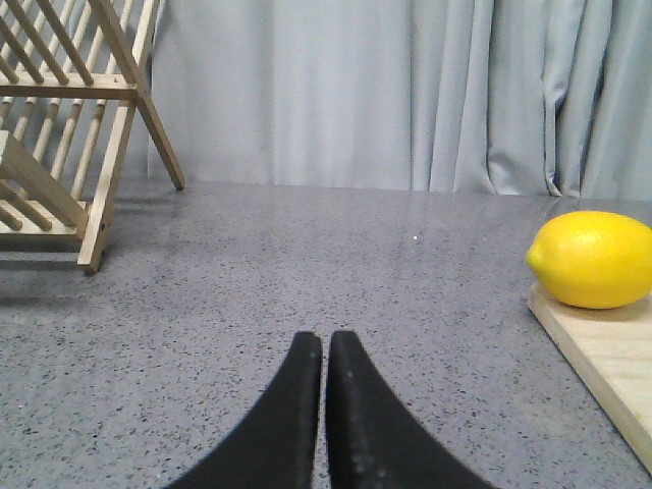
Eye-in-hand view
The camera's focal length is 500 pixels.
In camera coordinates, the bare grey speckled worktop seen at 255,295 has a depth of 38.8cm.
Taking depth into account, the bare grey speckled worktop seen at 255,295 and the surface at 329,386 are 29.2cm apart.
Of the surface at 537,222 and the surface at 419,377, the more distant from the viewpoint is the surface at 537,222.
